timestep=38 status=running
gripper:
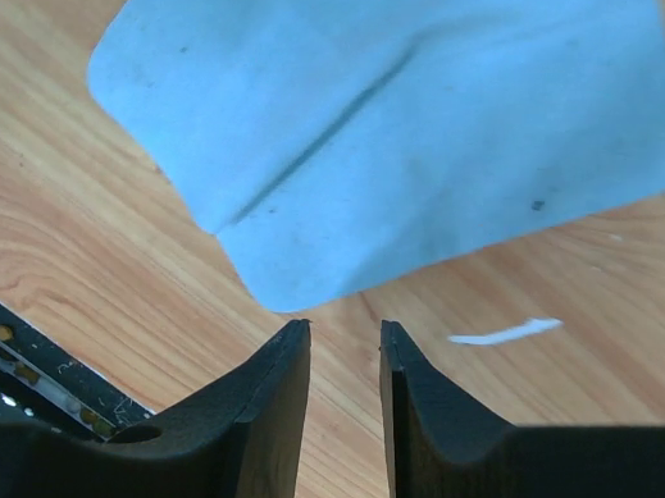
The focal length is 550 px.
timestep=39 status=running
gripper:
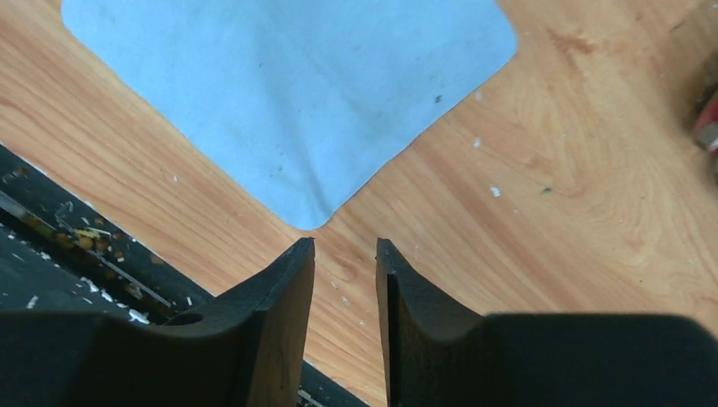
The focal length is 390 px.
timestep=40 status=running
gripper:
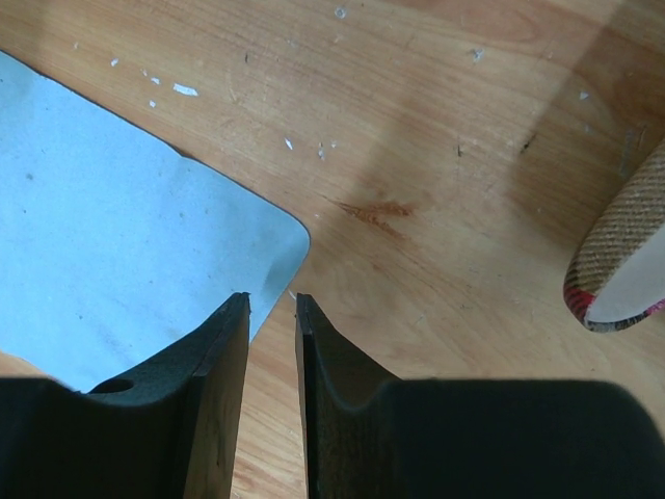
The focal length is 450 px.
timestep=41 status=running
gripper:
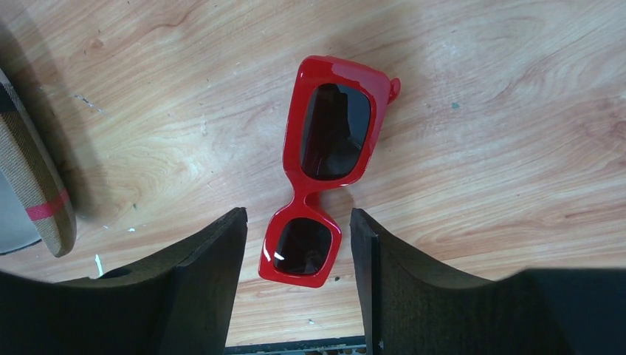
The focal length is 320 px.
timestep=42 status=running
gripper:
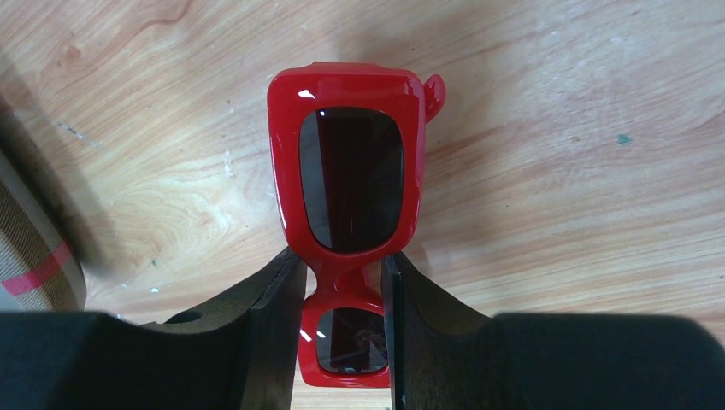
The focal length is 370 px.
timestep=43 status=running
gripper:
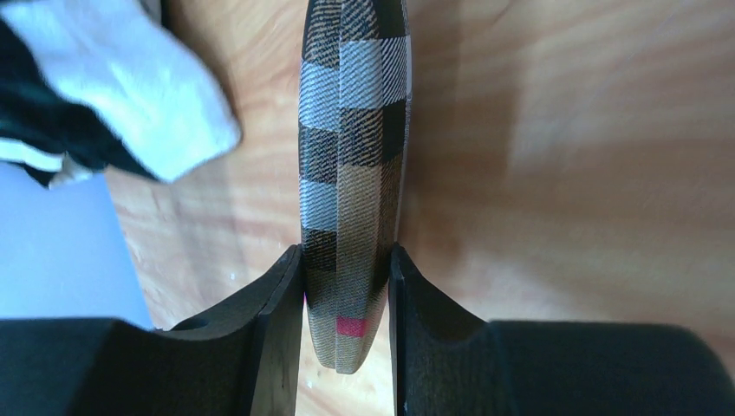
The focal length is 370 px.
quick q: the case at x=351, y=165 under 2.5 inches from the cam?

nope

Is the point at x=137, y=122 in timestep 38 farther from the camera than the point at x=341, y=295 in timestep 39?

nope

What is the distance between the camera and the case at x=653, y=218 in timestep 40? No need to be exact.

3 inches

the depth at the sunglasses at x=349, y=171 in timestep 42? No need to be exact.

4 inches

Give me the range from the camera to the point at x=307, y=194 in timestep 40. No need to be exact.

6 inches

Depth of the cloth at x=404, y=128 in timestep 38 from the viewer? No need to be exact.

6 inches

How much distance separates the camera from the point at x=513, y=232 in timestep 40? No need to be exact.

6 inches

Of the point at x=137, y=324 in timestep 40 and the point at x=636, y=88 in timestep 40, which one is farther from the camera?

the point at x=137, y=324 in timestep 40

